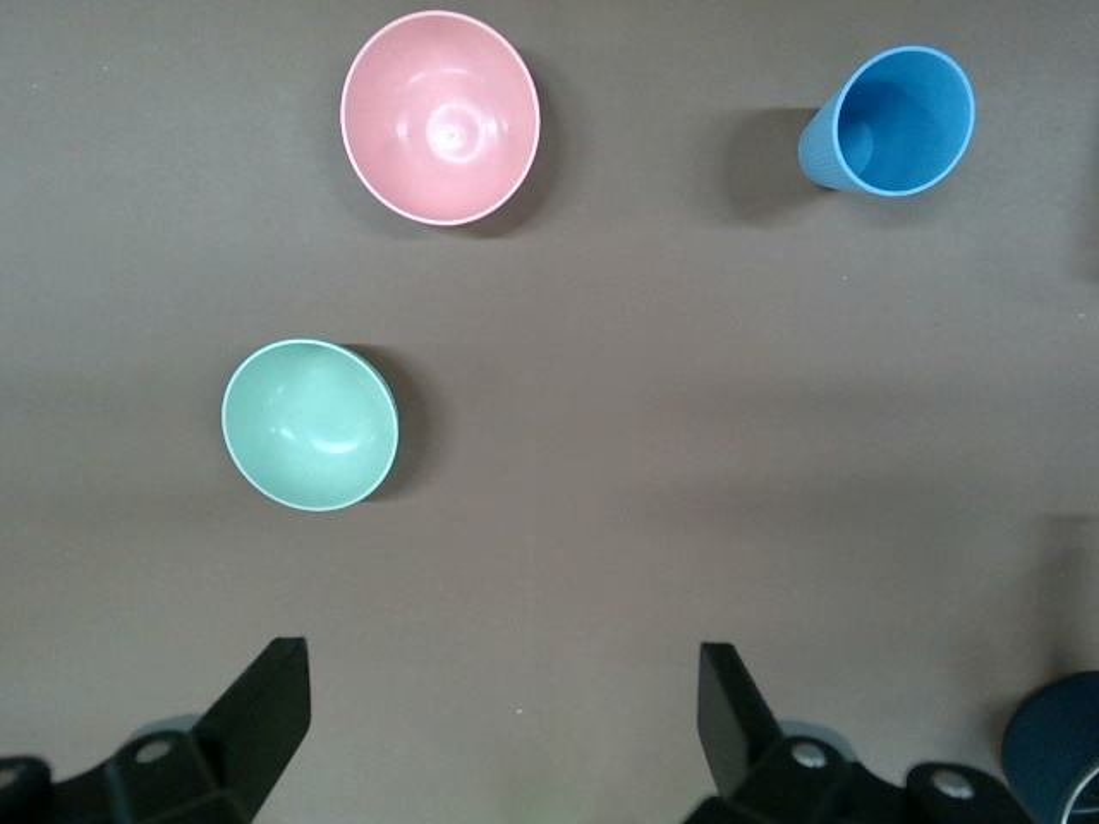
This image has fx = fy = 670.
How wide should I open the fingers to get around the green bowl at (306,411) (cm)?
Width-wise, the green bowl at (306,411) comes in at 13.1 cm.
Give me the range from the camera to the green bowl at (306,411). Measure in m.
The depth of the green bowl at (306,411) is 0.541 m.
